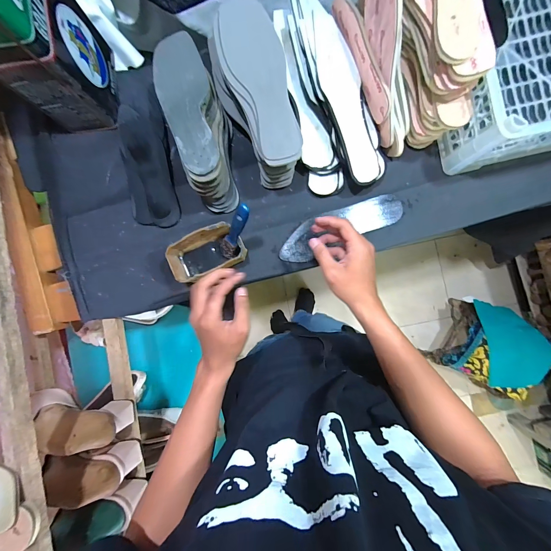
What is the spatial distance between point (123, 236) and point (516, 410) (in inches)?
71.05

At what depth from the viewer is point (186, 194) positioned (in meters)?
0.521

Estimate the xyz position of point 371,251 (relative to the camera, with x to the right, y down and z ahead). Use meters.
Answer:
(0.137, -0.033, 0.381)

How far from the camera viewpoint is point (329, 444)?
0.825 feet

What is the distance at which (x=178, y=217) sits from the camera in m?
0.521

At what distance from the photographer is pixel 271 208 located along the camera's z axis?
52.1 cm

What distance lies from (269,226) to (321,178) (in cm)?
13.3

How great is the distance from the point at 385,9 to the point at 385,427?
0.547 m

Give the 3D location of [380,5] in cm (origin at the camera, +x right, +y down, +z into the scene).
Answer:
(14.8, -38.1, 37.9)

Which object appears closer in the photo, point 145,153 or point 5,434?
point 5,434

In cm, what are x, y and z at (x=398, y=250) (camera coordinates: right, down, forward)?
(63.6, -12.7, 138.4)

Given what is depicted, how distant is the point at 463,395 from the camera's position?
1350 millimetres

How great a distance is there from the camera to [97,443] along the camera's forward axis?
1.503 feet

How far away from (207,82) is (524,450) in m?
1.916

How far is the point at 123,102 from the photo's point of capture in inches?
20.12

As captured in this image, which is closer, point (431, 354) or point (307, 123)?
point (307, 123)

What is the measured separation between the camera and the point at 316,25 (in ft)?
1.435

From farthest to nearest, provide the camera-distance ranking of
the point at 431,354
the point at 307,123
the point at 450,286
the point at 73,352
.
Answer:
1. the point at 450,286
2. the point at 431,354
3. the point at 73,352
4. the point at 307,123

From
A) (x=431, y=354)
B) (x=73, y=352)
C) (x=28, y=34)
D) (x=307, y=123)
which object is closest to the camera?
(x=28, y=34)

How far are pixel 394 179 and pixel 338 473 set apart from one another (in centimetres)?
48.9

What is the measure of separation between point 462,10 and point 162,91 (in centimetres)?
43.6

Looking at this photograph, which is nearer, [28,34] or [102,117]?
[28,34]

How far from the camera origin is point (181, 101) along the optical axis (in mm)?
433
